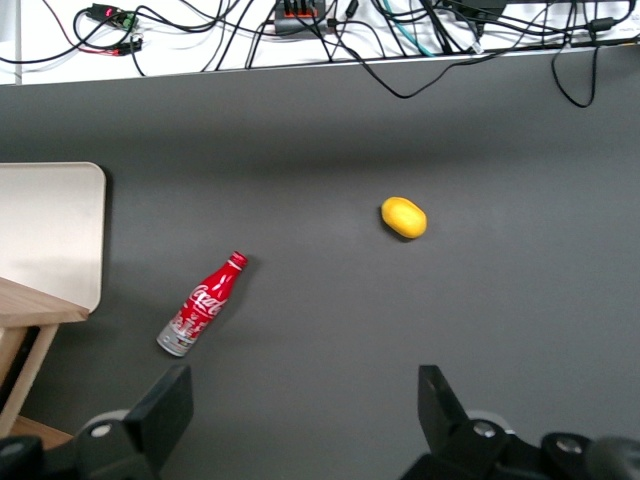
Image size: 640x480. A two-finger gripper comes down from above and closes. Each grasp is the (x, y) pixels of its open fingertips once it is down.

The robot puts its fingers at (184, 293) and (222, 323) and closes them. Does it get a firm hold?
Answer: Yes

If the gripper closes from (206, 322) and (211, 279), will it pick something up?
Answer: No

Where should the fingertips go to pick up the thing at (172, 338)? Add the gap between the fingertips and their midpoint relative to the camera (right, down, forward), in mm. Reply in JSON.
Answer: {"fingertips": [[192, 287], [225, 314]], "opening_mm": 72, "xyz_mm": [-194, 101, 644]}

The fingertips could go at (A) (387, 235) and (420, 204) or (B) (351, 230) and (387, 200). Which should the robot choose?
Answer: A

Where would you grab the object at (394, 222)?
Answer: [[388, 234], [416, 202]]

